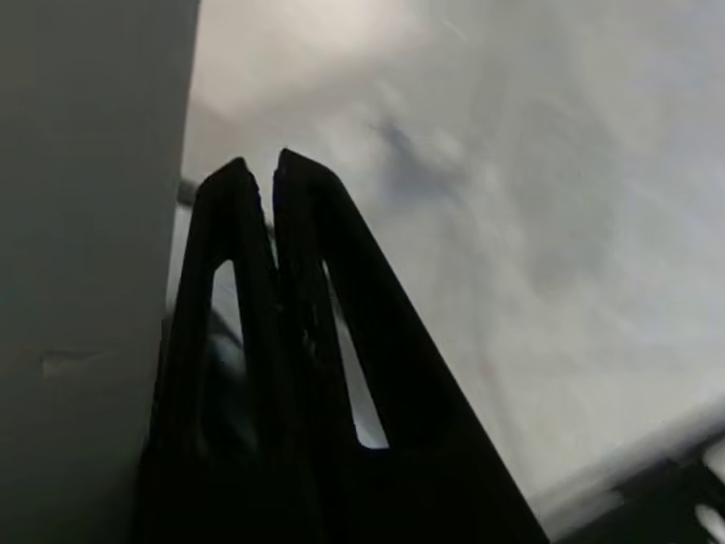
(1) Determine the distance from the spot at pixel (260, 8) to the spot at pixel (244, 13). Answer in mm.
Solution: Around 16 millimeters.
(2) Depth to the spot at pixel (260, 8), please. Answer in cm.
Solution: Around 78.4 centimeters.
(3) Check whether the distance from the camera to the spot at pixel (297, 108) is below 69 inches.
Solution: Yes.
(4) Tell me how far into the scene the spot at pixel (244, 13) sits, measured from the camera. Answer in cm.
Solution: Around 77.9 centimeters.
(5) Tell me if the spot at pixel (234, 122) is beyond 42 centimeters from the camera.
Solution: Yes.
